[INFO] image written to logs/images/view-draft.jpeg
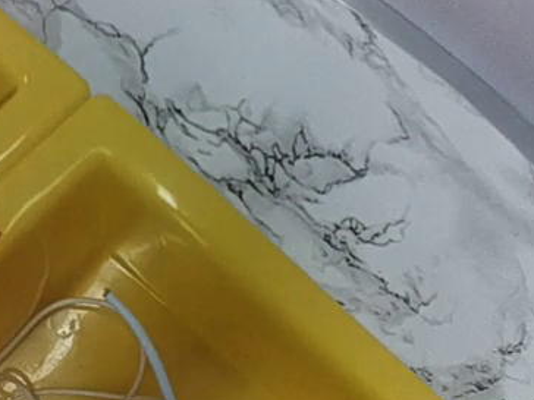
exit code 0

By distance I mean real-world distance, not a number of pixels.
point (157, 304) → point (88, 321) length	2 cm
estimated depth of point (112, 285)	14 cm
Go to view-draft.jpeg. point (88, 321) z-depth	14 cm
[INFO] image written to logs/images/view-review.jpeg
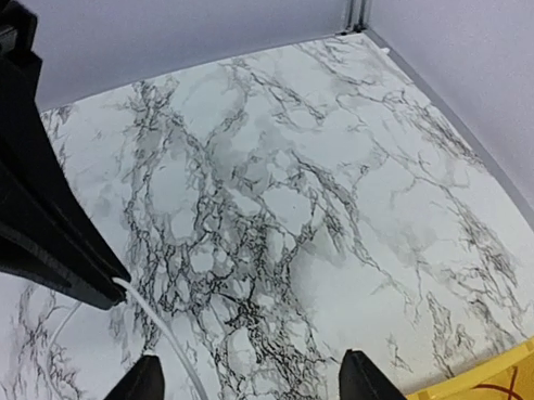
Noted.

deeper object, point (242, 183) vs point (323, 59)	point (323, 59)
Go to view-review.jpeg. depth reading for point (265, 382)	27 cm
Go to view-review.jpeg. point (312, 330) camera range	29 cm
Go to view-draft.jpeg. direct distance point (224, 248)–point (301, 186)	10 cm
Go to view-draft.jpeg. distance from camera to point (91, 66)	17 cm
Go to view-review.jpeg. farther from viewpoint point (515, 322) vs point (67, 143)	point (67, 143)
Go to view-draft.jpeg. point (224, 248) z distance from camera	9 cm
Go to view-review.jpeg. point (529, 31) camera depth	30 cm
